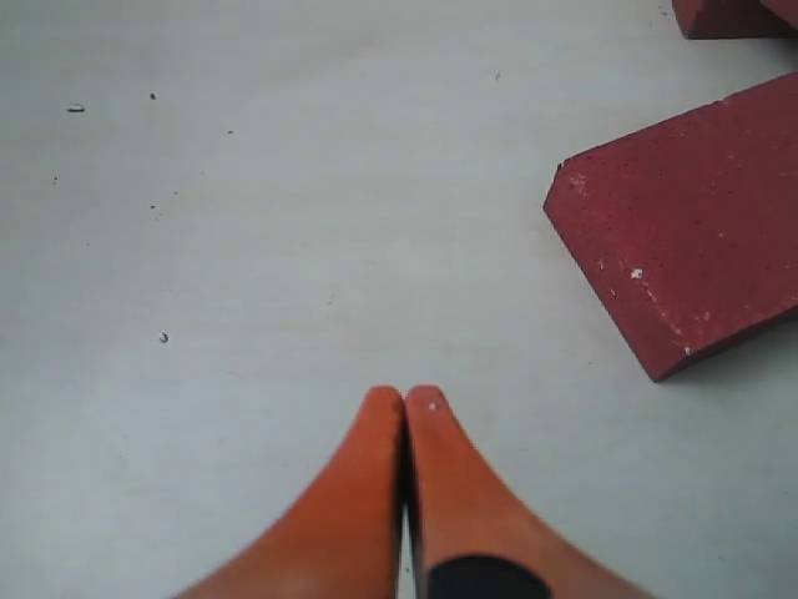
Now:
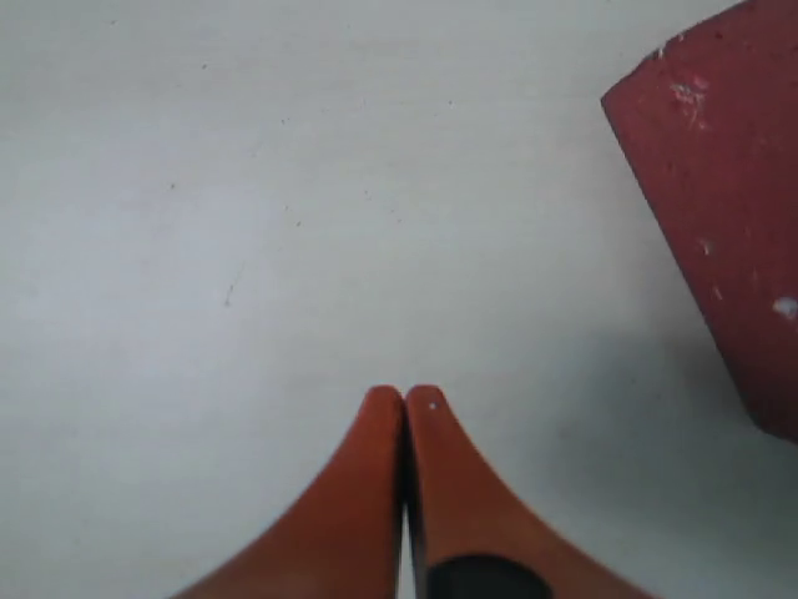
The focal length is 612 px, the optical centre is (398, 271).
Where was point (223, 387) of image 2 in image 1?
[321, 352]
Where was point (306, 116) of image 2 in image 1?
[380, 211]
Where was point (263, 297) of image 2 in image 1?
[349, 302]
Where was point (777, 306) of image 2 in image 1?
[633, 274]
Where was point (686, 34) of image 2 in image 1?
[573, 157]
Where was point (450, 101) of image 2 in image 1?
[461, 205]
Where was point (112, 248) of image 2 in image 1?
[264, 274]
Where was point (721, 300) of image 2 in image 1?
[615, 295]
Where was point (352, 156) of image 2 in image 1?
[405, 230]
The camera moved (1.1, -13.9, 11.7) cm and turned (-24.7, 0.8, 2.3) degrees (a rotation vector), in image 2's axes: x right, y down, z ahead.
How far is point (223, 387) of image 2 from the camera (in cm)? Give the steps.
In image 1: (321, 352)
Lens distortion: small
Corrected for the turn = (321, 352) rotated by (24.7, -0.8, -2.3) degrees = (307, 85)
Disparity in y = 85 - 387 = -302 px
Pixels from centre = 85 - 271 = -186 px
Depth = (focal length * move down - pixels from centre * move ahead) / disparity = (612 * (-13.9) - (-186) * 11.7) / (-302) = (-8506.8 - (-2176.2)) / (-302) = -6330.6 / (-302) = 21.0 cm
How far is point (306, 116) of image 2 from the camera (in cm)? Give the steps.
In image 1: (380, 211)
Lens distortion: small
Corrected for the turn = (380, 211) rotated by (24.7, -0.8, -2.3) degrees = (359, -86)
Disparity in y = -86 - 116 = -202 px
Pixels from centre = -86 - 271 = -357 px
Depth = (focal length * move down - pixels from centre * move ahead) / disparity = (612 * (-13.9) - (-357) * 11.7) / (-202) = (-8506.8 - (-4176.9)) / (-202) = -4329.9 / (-202) = 21.4 cm
